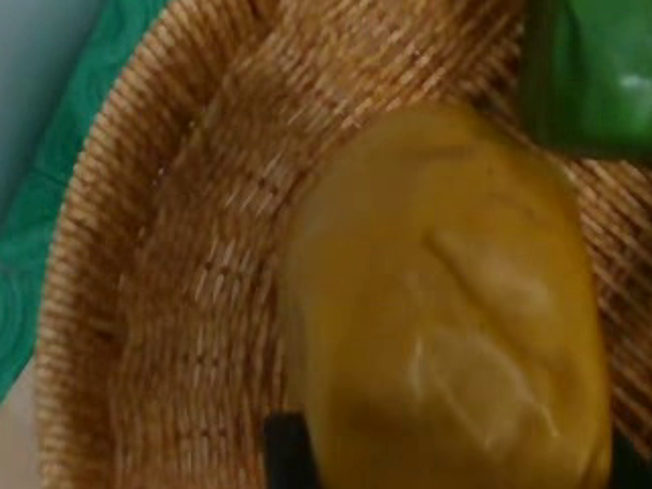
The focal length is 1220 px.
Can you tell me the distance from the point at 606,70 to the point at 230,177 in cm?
9.2

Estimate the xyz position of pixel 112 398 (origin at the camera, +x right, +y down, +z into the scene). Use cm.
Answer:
(-5.2, 3.8, 29.7)

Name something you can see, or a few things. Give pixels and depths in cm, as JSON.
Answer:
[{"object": "potato", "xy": [451, 382], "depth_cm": 16.3}, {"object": "basket", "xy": [181, 256], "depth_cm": 30.2}]

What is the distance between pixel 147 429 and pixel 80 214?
5.7 cm

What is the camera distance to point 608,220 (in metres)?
0.30

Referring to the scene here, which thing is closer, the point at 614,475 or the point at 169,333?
the point at 614,475

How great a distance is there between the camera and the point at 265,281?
302 mm

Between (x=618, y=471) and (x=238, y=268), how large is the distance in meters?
0.15

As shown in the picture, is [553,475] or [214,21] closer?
[553,475]

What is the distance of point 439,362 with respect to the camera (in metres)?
0.16

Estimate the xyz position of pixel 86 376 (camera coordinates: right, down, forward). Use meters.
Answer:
(-0.058, 0.032, 0.292)

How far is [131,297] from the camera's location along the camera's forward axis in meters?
0.30

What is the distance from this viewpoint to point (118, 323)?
0.30 metres

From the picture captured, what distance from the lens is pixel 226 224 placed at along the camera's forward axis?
0.993 feet

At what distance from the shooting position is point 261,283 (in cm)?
30.2

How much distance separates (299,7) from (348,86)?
22mm

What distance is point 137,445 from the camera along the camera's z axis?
0.969 ft
